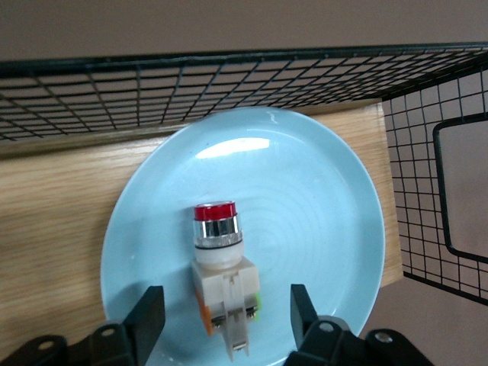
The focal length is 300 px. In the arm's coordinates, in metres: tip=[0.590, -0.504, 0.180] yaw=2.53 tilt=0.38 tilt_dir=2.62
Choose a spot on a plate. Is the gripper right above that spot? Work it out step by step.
Plate: at (302, 191)
Where the gripper would land: (227, 298)
Offset right in the image ≈ 0.066 m
Offset up in the image ≈ 0.055 m
Image right, in the arm's axes = (cos(yaw), sin(yaw)) = (cos(2.53), sin(2.53)) = (-0.819, 0.574)
Image up, in the arm's axes = (-sin(yaw), cos(yaw)) = (-0.574, -0.819)
Move = offset right * image right + offset up * image up = 0.066 * (-0.819, 0.574) + 0.055 * (-0.574, -0.819) = (-0.086, -0.007) m
Goal = tip + move = (0.590, -0.504) + (-0.086, -0.007) = (0.504, -0.511) m
Distance to move = sqrt((-0.086)^2 + (-0.007)^2) = 0.086 m
Lined up (within 0.02 m)? 0.086 >= 0.02, so no
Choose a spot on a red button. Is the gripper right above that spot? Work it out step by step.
Red button: at (221, 210)
Where the gripper would land: (227, 298)
Offset right in the image ≈ 0.001 m
Offset up in the image ≈ 0.048 m
Image right, in the arm's axes = (cos(yaw), sin(yaw)) = (cos(2.53), sin(2.53)) = (-0.819, 0.574)
Image up, in the arm's axes = (-sin(yaw), cos(yaw)) = (-0.574, -0.819)
Move = offset right * image right + offset up * image up = 0.001 * (-0.819, 0.574) + 0.048 * (-0.574, -0.819) = (-0.028, -0.039) m
Goal = tip + move = (0.590, -0.504) + (-0.028, -0.039) = (0.562, -0.543) m
Distance to move = sqrt((-0.028)^2 + (-0.039)^2) = 0.048 m
Lined up (within 0.02 m)? 0.048 >= 0.02, so no
